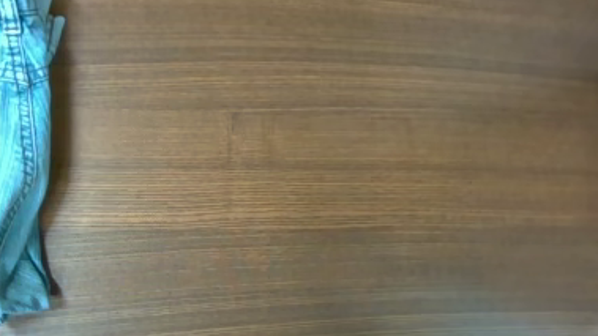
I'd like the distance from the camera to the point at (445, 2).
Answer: 52.5 cm
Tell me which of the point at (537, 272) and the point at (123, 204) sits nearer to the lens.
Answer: the point at (123, 204)
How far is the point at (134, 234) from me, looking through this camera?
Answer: 41.0 cm
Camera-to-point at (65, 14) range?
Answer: 42.9 cm
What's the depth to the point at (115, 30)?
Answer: 43.7 cm
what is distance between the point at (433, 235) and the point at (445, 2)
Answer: 23.3 cm
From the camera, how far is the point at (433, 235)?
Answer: 47.6 cm
